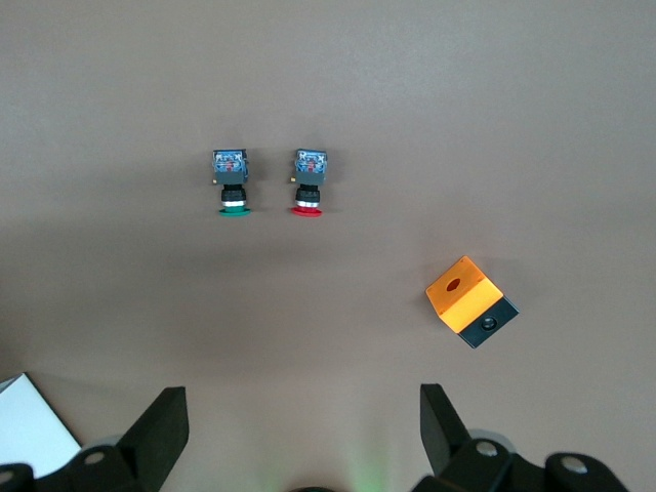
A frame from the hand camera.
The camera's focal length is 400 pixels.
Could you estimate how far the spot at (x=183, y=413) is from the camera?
Around 14.8 centimetres
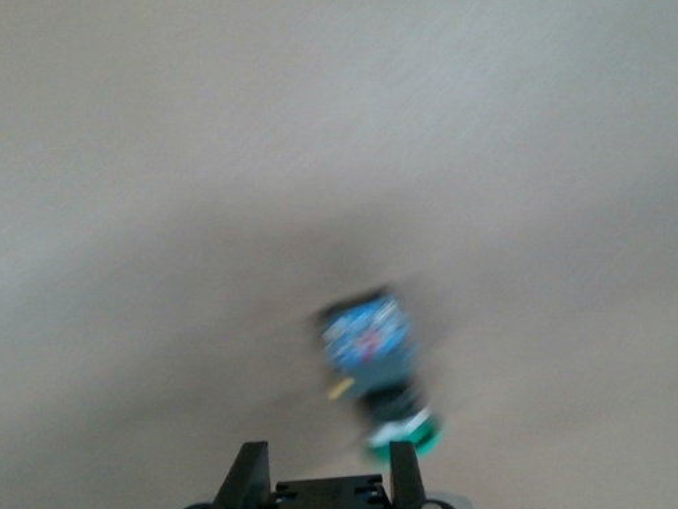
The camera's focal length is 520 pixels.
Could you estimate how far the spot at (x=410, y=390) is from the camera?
Around 24.5 centimetres
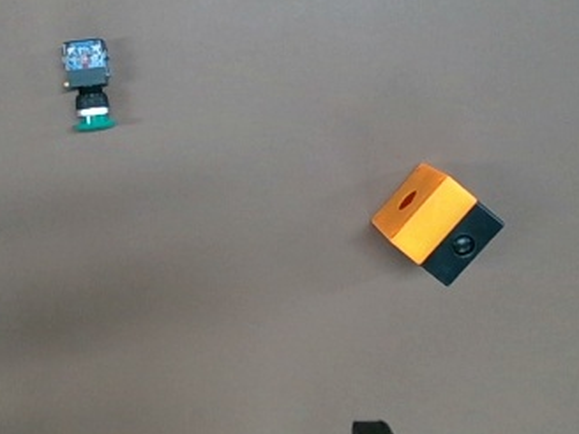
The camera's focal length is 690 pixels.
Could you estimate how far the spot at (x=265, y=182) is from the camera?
Around 63.5 centimetres
